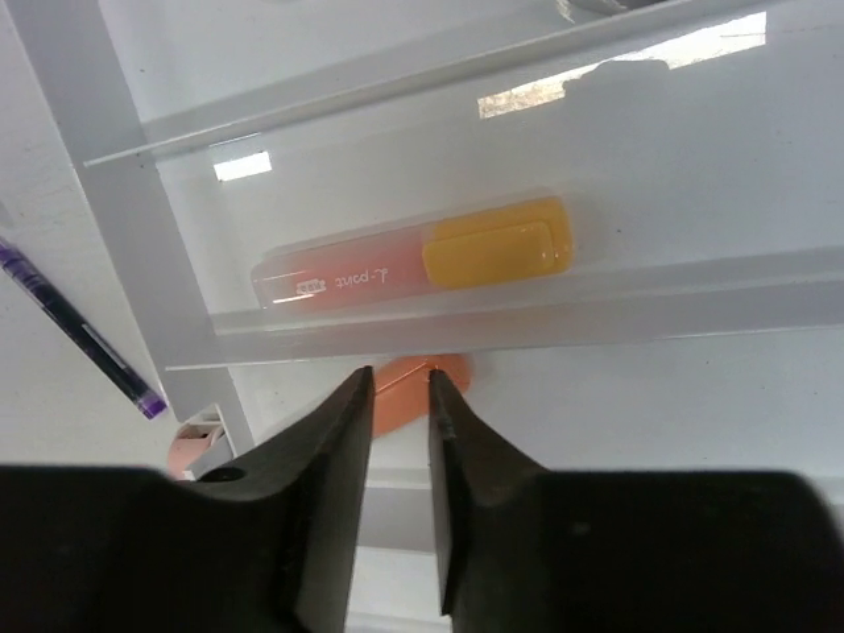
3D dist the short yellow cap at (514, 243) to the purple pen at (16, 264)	25.1 centimetres.
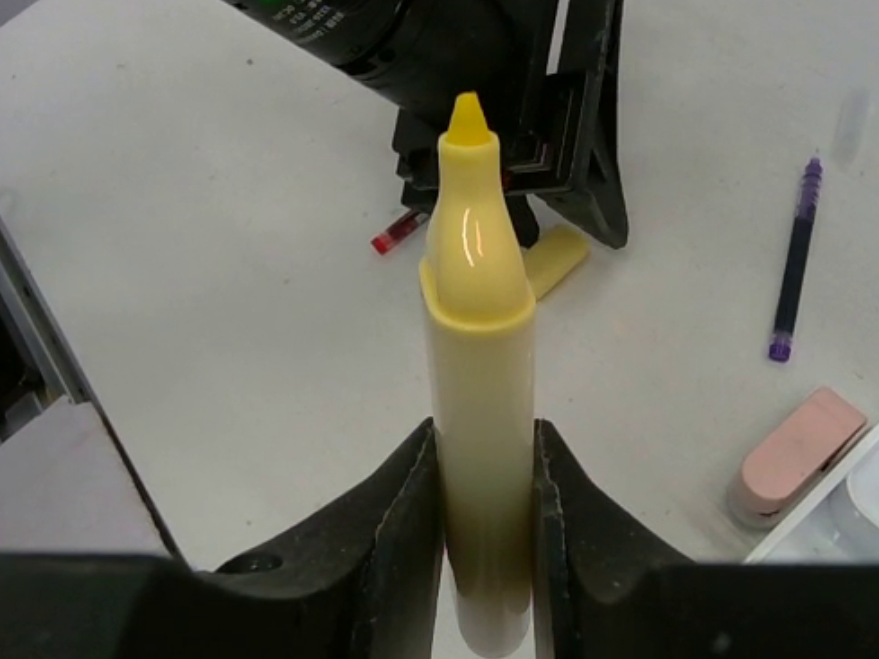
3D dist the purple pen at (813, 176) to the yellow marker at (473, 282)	32.6 centimetres.
